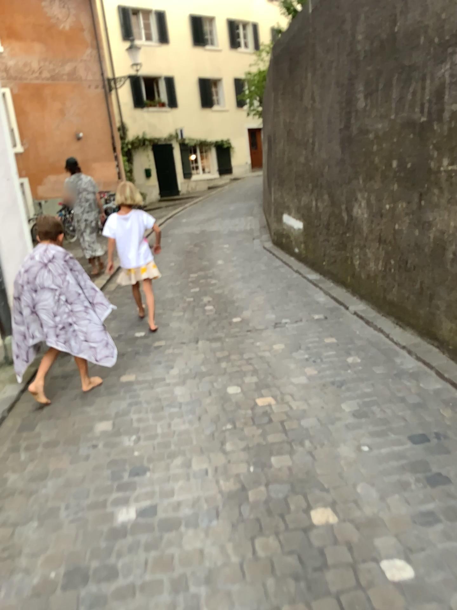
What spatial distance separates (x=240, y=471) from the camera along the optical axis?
7.62 ft

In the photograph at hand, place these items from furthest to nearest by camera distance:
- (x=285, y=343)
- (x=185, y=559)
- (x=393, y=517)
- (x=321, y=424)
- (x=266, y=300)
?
(x=266, y=300) → (x=285, y=343) → (x=321, y=424) → (x=393, y=517) → (x=185, y=559)

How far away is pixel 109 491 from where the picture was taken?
2258mm

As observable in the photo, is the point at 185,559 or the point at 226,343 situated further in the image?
the point at 226,343

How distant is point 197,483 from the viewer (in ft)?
7.42

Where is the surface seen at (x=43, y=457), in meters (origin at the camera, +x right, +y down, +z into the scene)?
(-0.95, 0.78, 2.56)

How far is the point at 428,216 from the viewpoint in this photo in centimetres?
336

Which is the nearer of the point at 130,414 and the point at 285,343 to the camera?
the point at 130,414

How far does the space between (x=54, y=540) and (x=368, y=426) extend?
1.57 meters

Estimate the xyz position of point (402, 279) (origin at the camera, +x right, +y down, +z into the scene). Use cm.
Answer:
(129, -18, 377)

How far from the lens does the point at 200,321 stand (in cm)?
447

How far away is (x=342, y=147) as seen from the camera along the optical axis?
4.73 metres

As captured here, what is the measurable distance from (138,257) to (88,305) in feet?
4.16

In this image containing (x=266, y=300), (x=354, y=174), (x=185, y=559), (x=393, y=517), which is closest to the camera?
(x=185, y=559)

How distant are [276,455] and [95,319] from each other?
1372 millimetres

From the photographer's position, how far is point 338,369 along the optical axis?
10.8ft

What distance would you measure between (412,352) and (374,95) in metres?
2.08

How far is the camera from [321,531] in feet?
6.31

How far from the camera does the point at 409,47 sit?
3480 mm

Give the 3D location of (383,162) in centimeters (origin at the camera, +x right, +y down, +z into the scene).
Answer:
(121, -111, 395)

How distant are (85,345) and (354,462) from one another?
65.0 inches

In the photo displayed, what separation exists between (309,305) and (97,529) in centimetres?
307

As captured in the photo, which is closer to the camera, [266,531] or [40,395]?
[266,531]
